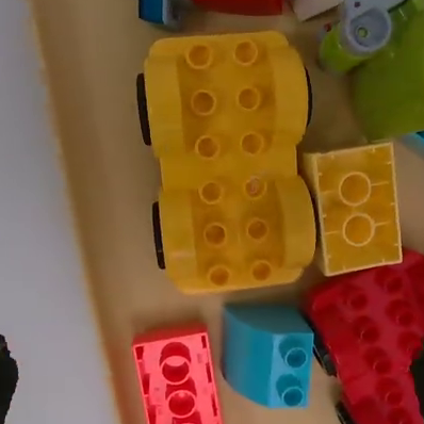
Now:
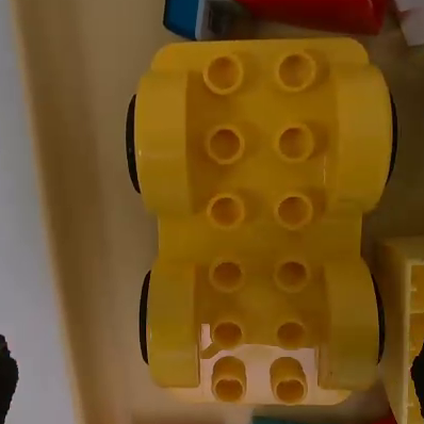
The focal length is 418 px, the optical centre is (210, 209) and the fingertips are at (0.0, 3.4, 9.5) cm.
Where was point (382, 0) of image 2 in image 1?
out of view
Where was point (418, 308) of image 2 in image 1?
[325, 189]
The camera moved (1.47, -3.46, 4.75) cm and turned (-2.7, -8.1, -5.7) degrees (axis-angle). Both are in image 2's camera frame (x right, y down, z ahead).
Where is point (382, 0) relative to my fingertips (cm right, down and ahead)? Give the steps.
Same point in image 1: out of view, so can't triangulate
Depth by eye ≈ 10.0 cm
Right of the camera ≈ 4.2 cm
Down from the camera ≈ -5.1 cm
From the fingertips = (right, down, depth) − fingertips = (4.2, -5.1, 10.0) − (0.0, 3.4, 9.5) = (4.2, -8.5, 0.5) cm
Between the fingers? no
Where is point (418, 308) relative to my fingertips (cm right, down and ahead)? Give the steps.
Same point in image 1: (325, 189)
Lens distortion: small
Corrected for the turn = (325, 189) rotated by (2.7, 8.1, 5.7) degrees = (394, 183)
Shift in y = 183 − 308 = -125 px
Pixels from centre = 183 − 209 = -26 px
Depth = (focal length × move down − pixels from centre × move ahead) / shift = (418 × (-3.46) − (-26) × 4.75) / (-125) = (-1446.28 − (-123.5)) / (-125) = -1322.78 / (-125) = 10.6 cm
Right of the camera = (x − centre x) × depth / focal length = (418 − 210) × 10.6 / 418 = 5.3 cm
Down from the camera = (y − centre y) × depth / focal length = (308 − 209) × 10.6 / 418 = 2.5 cm
From the fingertips = (right, down, depth) − fingertips = (5.3, 2.5, 10.6) − (0.0, 3.4, 9.5) = (5.3, -0.9, 1.1) cm
Between the fingers? no
